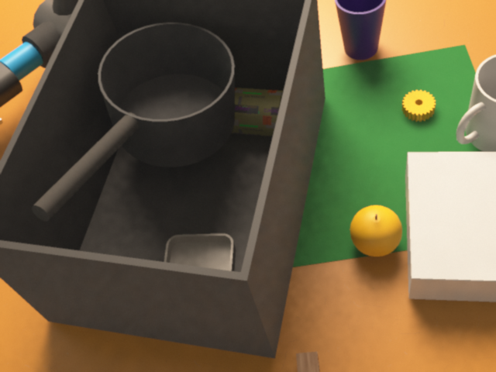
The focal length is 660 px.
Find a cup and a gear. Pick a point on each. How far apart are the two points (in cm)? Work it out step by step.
Cup: pixel (360, 26), depth ≈ 94.1 cm
Gear: pixel (418, 105), depth ≈ 92.5 cm
Difference in the image plane ≈ 14.0 cm
Depth difference = 94.1 - 92.5 = 1.6 cm
Total distance = sqrt(difference in the image plane^2 + depth difference^2) = sqrt(14.0^2 + 1.6^2) = 14.1 cm
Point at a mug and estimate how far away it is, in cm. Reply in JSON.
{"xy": [481, 110], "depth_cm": 82.0}
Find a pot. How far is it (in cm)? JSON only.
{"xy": [158, 89], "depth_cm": 92.3}
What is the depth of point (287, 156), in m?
0.729
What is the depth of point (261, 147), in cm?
94.3
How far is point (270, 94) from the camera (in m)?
0.909
